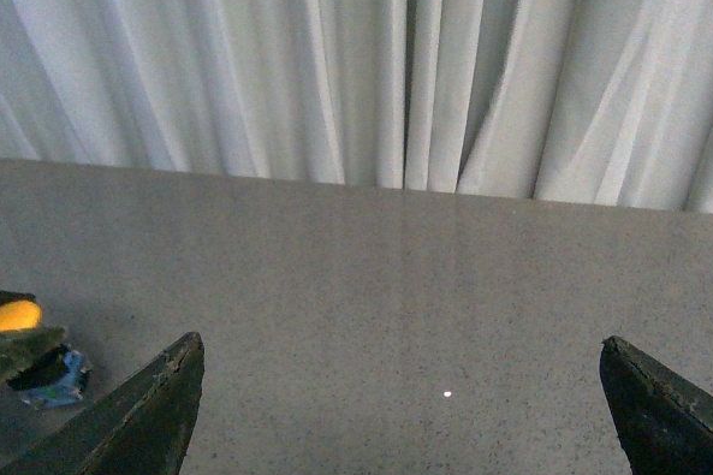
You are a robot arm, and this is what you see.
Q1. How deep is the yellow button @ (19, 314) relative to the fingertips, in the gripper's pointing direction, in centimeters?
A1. Roughly 17.2 centimeters ahead of the tips.

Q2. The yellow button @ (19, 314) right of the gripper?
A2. no

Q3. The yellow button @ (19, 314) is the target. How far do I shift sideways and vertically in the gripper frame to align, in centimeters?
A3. It's 23.7 centimeters left and 13.0 centimeters down in the gripper's frame.

